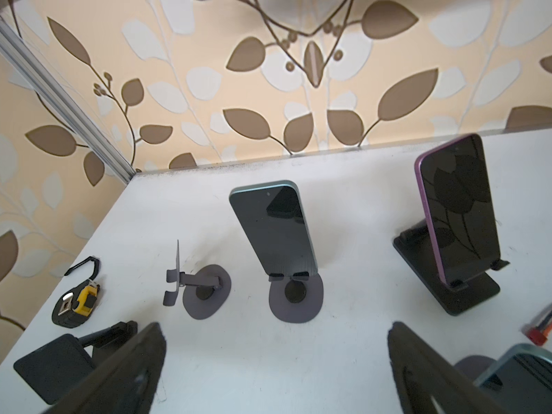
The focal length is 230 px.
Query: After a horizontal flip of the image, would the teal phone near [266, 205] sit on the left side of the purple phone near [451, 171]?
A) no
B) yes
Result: A
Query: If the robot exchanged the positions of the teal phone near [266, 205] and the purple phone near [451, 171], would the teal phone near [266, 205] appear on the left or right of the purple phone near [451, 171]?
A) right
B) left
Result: A
